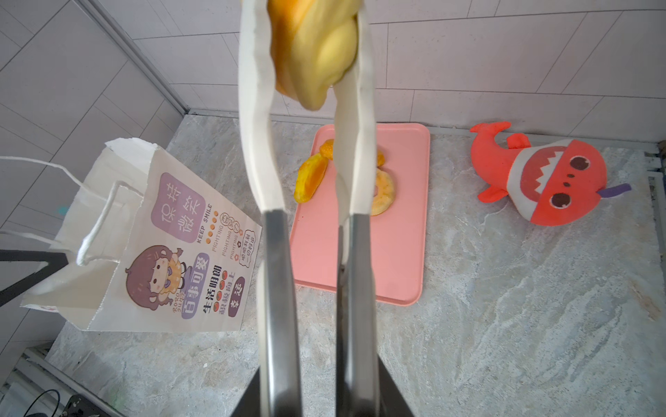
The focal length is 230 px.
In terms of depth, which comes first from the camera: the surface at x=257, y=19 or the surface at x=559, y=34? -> the surface at x=257, y=19
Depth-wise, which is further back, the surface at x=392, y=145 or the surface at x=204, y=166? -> the surface at x=204, y=166
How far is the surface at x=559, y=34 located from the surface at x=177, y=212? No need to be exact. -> 62 cm
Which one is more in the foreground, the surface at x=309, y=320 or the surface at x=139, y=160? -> the surface at x=139, y=160
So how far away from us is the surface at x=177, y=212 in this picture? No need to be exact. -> 33 cm
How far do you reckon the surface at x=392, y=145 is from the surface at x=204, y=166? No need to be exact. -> 50 cm
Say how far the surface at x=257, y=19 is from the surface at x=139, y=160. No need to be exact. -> 40 cm
